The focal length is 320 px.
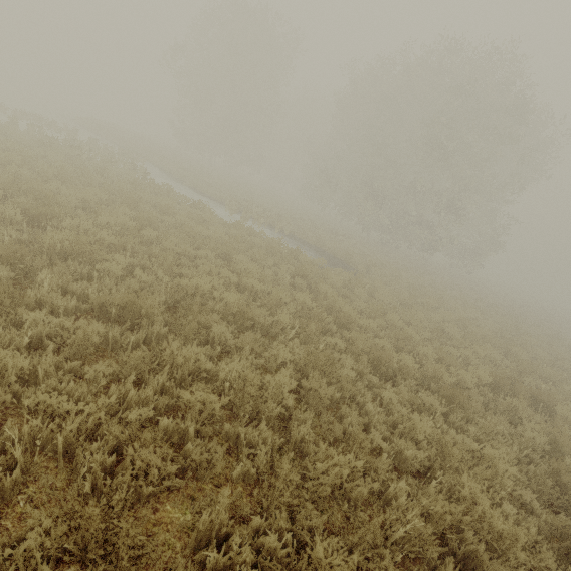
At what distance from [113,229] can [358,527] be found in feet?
26.2

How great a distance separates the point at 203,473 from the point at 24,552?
155 centimetres

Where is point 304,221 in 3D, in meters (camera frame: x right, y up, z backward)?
(1.42, 4.90, -24.59)

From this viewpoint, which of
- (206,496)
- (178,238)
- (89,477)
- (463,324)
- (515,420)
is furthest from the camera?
(463,324)

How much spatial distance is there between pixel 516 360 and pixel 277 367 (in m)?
10.3

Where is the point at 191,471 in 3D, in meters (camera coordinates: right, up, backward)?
(-1.04, -2.05, -3.56)

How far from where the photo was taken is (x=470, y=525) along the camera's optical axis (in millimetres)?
4118

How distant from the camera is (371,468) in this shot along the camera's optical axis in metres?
4.33

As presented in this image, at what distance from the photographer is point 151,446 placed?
291 cm

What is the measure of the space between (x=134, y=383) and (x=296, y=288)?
6.44 m

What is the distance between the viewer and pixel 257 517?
123 inches

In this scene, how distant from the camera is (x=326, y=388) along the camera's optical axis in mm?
5474

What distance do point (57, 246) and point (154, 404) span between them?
3941 millimetres

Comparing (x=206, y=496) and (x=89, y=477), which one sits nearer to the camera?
(x=89, y=477)

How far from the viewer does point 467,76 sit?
86.7 feet

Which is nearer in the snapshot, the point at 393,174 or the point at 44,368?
the point at 44,368

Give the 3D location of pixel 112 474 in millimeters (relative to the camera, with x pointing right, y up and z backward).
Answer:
(-1725, -1881, -3201)

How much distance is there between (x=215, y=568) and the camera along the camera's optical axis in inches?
107

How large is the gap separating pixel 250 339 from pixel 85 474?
3242 mm

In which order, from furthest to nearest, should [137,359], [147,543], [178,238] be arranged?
[178,238] > [137,359] > [147,543]

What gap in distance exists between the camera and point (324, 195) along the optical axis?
31129 millimetres

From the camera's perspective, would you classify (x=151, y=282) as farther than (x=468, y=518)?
Yes

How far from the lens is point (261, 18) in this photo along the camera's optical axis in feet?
110
